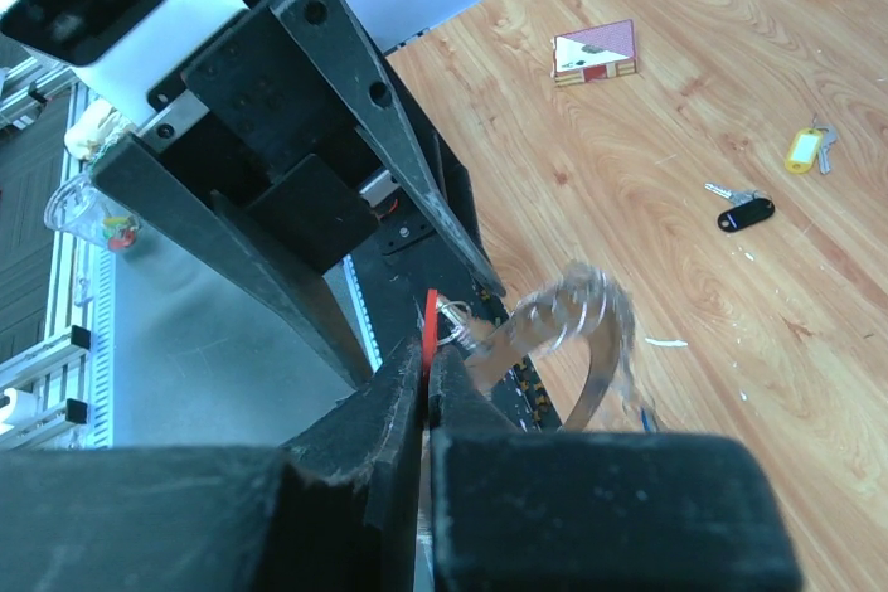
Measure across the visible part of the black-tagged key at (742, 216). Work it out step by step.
True size ≈ 4.8 cm
Edge pixels: (720, 226), (773, 203)
Apparent size = √((773 - 720)² + (226 - 203)²) = 58 px
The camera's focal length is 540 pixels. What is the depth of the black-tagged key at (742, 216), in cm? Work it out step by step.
Depth = focal length × true size / apparent size = 540 × 4.8 / 58 = 44.7 cm
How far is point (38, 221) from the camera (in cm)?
256.2
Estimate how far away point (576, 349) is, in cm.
48.6
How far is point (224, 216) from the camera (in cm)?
19.0
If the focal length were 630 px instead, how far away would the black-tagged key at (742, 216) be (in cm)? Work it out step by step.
Depth = focal length × true size / apparent size = 630 × 4.8 / 58 = 52.1 cm
